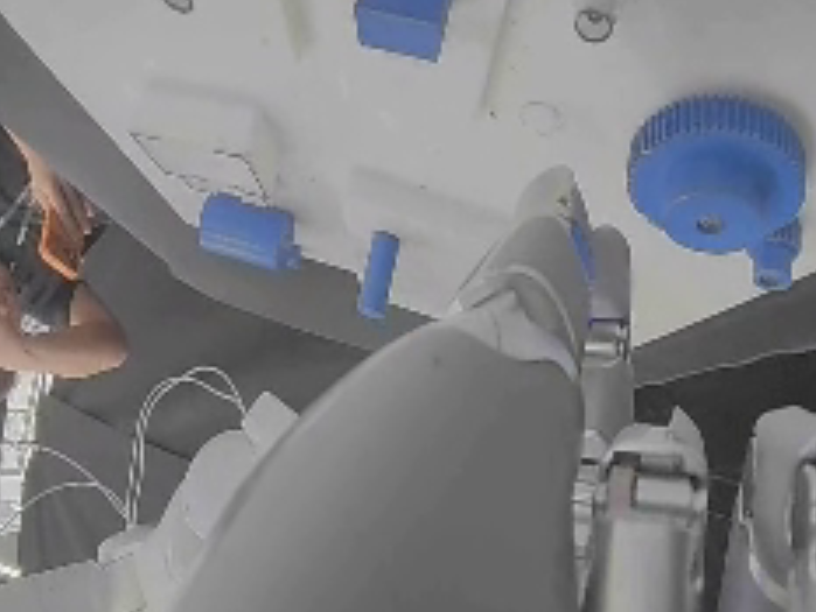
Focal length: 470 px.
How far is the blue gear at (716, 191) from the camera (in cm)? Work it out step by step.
Physical size: about 4.3 cm
Edges: (716, 96), (716, 253)
Size in pixels = 253 - 96 = 157 px
Depth = focal length * physical size / size in pixels = 470 * 4.3 / 157 = 12.9 cm
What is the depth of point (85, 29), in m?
0.143
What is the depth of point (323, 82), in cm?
16.3
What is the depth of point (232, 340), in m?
1.145
